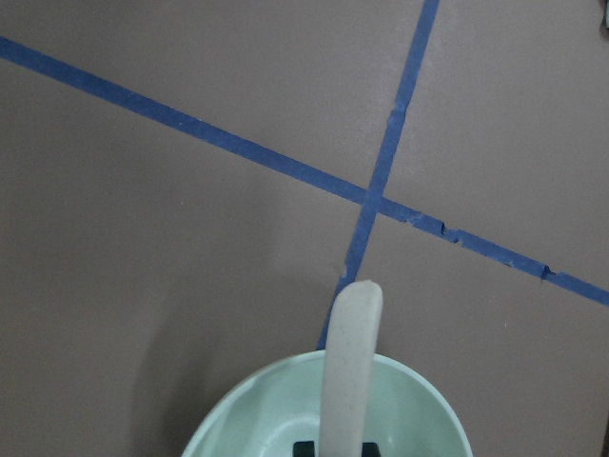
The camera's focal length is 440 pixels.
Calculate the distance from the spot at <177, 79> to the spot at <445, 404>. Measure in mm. 206 mm
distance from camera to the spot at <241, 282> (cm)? 23.1 cm
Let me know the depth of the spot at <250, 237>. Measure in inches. 9.2 in
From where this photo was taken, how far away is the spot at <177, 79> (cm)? 23.2 cm
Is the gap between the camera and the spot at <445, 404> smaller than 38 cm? yes
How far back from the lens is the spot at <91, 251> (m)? 0.214 m
